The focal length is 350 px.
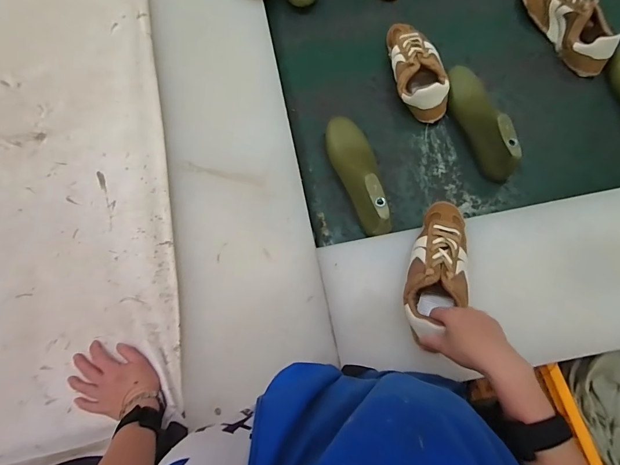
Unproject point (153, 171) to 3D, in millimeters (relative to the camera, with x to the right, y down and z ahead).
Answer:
(-282, -110, 637)

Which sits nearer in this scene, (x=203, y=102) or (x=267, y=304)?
(x=267, y=304)

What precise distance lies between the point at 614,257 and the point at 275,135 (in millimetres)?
593

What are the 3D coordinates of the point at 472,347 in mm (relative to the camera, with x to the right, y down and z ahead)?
(186, 131, 404)

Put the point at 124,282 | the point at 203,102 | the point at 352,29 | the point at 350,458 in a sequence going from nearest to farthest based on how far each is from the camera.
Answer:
the point at 350,458, the point at 124,282, the point at 203,102, the point at 352,29

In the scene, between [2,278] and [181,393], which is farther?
[2,278]

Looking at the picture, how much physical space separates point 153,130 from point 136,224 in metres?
0.182

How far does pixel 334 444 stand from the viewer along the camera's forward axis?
23.3 cm

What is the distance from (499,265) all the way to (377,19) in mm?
581

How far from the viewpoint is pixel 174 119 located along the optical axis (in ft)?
2.151

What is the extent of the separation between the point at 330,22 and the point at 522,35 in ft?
1.336

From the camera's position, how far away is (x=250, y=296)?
0.576 meters

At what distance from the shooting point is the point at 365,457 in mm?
219

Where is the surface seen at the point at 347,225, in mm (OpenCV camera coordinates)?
(69, -12, 652)

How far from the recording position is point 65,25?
2.409 feet

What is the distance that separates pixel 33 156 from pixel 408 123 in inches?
28.42

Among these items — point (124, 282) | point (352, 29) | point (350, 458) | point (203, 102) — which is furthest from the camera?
point (352, 29)

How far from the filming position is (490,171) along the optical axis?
629 mm

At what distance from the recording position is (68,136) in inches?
26.58

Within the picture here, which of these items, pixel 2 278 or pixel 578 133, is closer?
pixel 2 278

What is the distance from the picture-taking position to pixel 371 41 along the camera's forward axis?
75.9 centimetres

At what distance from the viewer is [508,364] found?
382 mm

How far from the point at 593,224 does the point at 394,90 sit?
422 millimetres
